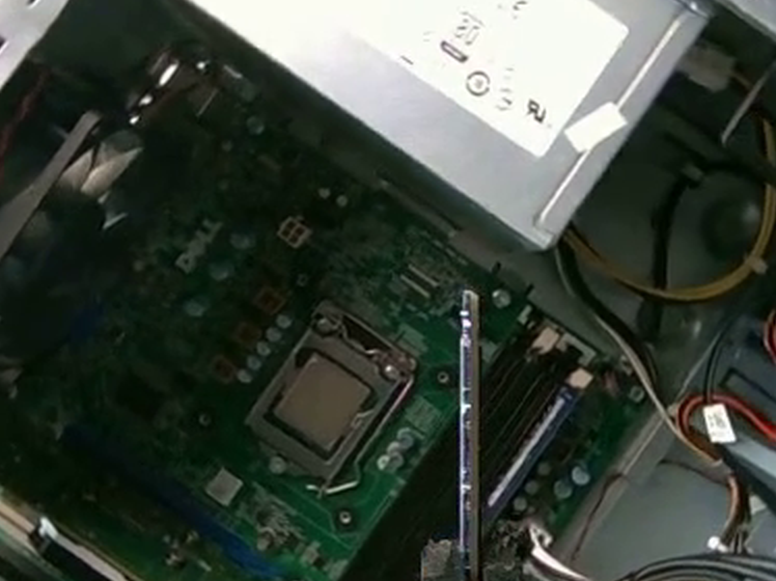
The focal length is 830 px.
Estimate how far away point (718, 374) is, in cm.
36.6
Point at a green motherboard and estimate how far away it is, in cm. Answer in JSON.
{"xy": [241, 411], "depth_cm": 35.9}
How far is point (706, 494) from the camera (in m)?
0.38
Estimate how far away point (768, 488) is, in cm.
29.7
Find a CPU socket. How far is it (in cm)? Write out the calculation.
Pixel: (347, 376)
Edges: (286, 456), (374, 333)
Size in pixels = sqrt((374 - 286)^2 + (456 - 333)^2) = 151 px
Real size: about 6.5 cm
Depth = focal length * real size / size in pixels = 830 * 6.5 / 151 = 35.7 cm
